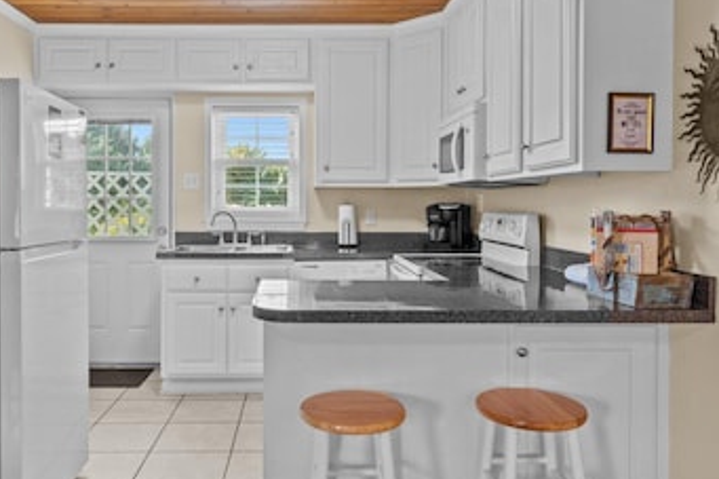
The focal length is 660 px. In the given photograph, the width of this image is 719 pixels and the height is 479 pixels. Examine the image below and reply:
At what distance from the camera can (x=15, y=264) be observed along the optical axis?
2269mm

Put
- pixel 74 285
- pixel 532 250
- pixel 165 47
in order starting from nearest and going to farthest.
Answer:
1. pixel 74 285
2. pixel 532 250
3. pixel 165 47

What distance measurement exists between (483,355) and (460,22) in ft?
6.96

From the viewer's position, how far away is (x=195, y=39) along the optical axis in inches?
170

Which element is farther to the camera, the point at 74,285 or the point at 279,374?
the point at 74,285

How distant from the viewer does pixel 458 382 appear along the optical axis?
92.0 inches

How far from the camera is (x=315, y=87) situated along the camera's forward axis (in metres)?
4.45

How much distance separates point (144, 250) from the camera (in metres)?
4.82

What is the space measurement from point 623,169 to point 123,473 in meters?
2.51

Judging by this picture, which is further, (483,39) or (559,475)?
(483,39)

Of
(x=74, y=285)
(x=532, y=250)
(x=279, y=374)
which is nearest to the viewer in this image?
(x=279, y=374)

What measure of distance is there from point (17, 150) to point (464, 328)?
1687 millimetres

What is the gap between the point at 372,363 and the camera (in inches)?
90.7

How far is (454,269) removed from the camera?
3.63 metres

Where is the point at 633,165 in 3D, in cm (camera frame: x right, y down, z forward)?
(93, -26, 235)

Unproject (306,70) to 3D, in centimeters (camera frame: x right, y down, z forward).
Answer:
(-37, -116, 443)

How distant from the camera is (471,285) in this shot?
113 inches

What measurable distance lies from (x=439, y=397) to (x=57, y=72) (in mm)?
3398

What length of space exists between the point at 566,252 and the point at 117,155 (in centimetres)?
329

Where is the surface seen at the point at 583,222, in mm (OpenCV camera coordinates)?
(980, -83, 3047)

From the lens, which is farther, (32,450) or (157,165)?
(157,165)

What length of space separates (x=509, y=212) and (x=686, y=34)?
1.84 m

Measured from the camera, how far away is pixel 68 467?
9.13 feet
